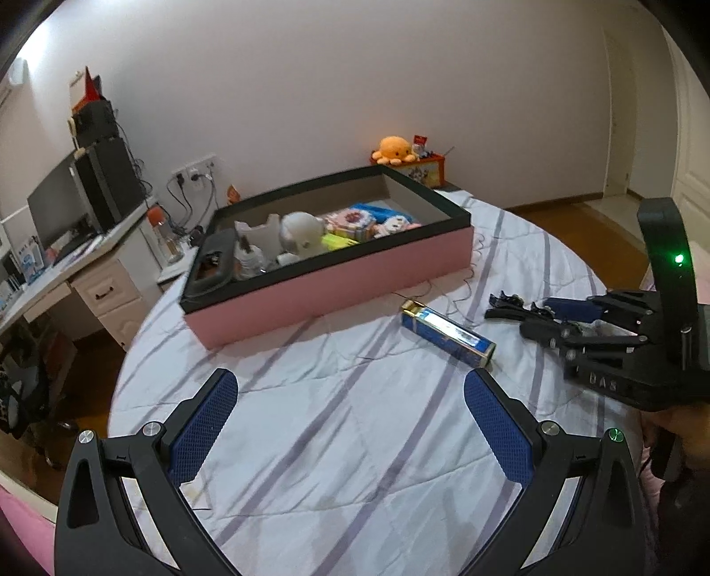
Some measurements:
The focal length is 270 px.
What is the Euclidean distance between the surface at x=357, y=138 and the surface at x=216, y=336, in cm? Roughly is fine.
Answer: 128 cm
Is the surface at x=484, y=483 less than 5 cm from the camera?
Answer: no
Estimate how far from the lens the surface at x=278, y=520 is. In cm, please. Roughly is fine.
Answer: 11 cm
